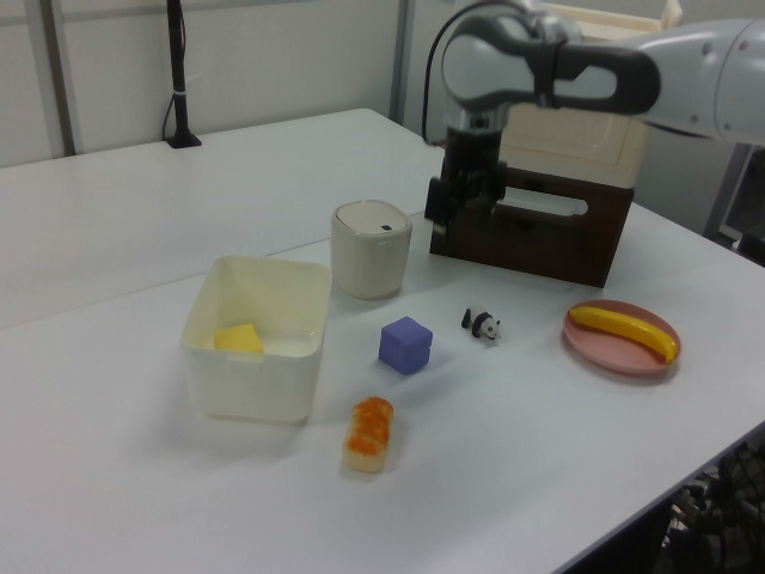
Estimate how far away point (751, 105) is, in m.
0.639
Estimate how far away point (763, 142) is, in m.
0.666
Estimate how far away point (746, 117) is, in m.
0.649
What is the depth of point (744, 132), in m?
0.663
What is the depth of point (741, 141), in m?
0.683
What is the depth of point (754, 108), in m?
0.638
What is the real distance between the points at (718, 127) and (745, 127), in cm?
2.6
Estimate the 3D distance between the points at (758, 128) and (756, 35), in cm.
8.1
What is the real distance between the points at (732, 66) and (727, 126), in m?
0.054
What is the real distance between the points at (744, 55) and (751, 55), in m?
0.006
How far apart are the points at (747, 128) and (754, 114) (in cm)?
1.8
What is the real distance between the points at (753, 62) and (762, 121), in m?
0.051
